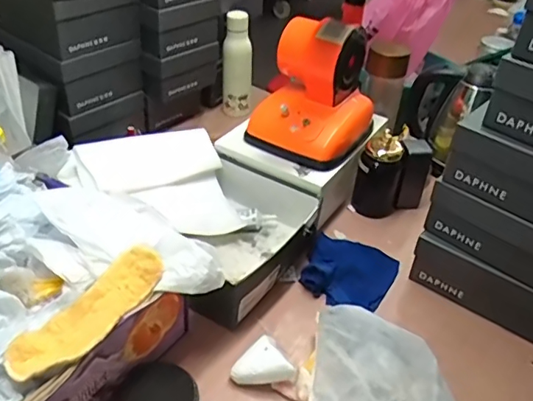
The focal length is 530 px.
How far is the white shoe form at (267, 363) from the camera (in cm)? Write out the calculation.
Edge pixels: (230, 370), (297, 370)
True span ≈ 8.9 cm
Span in pixels = 297 - 230 = 67 px
Depth = focal length × true span / span in pixels = 530 × 8.9 / 67 = 70.4 cm
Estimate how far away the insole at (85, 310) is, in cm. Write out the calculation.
Edge pixels: (11, 377), (160, 257)
True span ≈ 21.5 cm
Span in pixels = √((160 - 11)² + (377 - 257)²) = 191 px
Depth = focal length × true span / span in pixels = 530 × 21.5 / 191 = 59.7 cm
